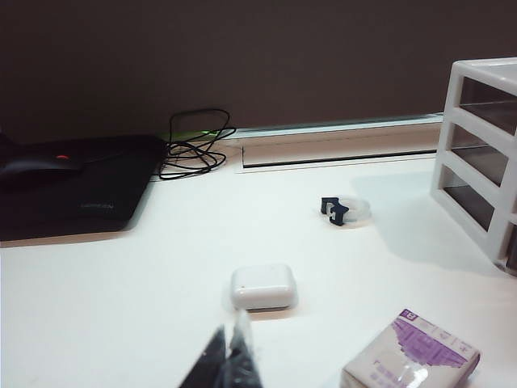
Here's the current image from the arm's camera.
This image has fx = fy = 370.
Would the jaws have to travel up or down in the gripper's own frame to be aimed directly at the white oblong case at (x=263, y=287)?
Down

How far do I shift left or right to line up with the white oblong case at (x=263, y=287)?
Right: 0.6 centimeters

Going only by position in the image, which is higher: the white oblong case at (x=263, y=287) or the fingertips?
The white oblong case at (x=263, y=287)

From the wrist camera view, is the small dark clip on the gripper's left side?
No

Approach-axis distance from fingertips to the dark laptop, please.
35.0 centimeters

